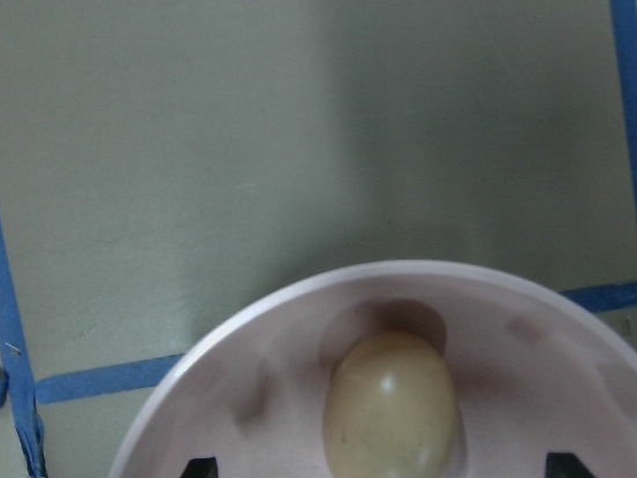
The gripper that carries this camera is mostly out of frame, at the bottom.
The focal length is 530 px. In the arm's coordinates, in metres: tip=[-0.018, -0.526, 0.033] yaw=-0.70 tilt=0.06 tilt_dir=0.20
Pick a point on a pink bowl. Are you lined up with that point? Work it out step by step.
Pink bowl: pixel (252, 357)
Going straight down, the gripper lands at: (377, 469)
Gap right in the image ≈ -0.038 m
Gap up in the image ≈ 0.032 m
Image right, in the arm's axes = (cos(yaw), sin(yaw)) = (cos(-0.70), sin(-0.70)) = (0.765, -0.644)
Image up, in the arm's axes = (-sin(yaw), cos(yaw)) = (0.644, 0.765)
Move = gap right · image right + gap up · image up = -0.038 · (0.765, -0.644) + 0.032 · (0.644, 0.765) = (-0.008, 0.049) m
Goal = tip + move = (-0.018, -0.526) + (-0.008, 0.049) = (-0.026, -0.477) m
Distance to move = √((-0.008)² + 0.049²) = 0.050 m
Lined up (within 0.02 m)? 0.050 ≥ 0.02, so no
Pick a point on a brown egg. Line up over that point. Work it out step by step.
Brown egg: pixel (392, 420)
Going straight down, the gripper lands at: (377, 469)
Gap right in the image ≈ 0.005 m
Gap up in the image ≈ 0.014 m
Image right, in the arm's axes = (cos(yaw), sin(yaw)) = (cos(-0.70), sin(-0.70)) = (0.765, -0.644)
Image up, in the arm's axes = (-sin(yaw), cos(yaw)) = (0.644, 0.765)
Move = gap right · image right + gap up · image up = 0.005 · (0.765, -0.644) + 0.014 · (0.644, 0.765) = (0.013, 0.007) m
Goal = tip + move = (-0.018, -0.526) + (0.013, 0.007) = (-0.005, -0.519) m
Distance to move = √(0.013² + 0.007²) = 0.015 m
Already lined up (within 0.02 m)? 0.015 < 0.02, so yes
